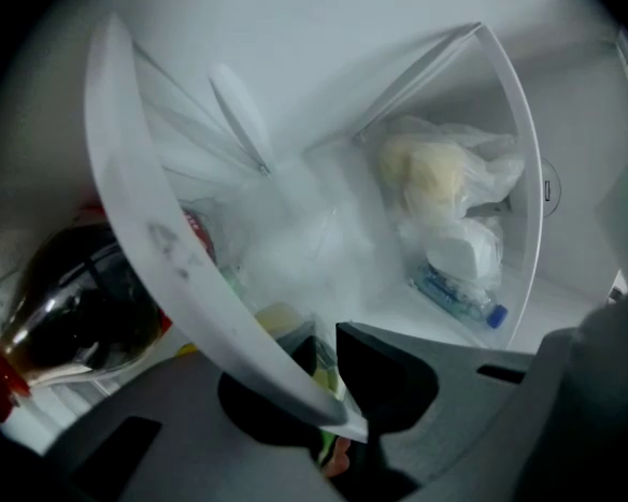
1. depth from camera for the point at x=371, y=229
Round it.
34 cm.
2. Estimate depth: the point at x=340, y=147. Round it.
It's about 28 cm away.
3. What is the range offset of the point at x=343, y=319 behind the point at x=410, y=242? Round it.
6 cm, approximately.
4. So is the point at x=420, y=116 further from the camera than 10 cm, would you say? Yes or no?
yes
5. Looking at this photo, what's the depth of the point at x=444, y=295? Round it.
Maybe 26 cm.
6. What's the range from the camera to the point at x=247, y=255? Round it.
Approximately 32 cm.
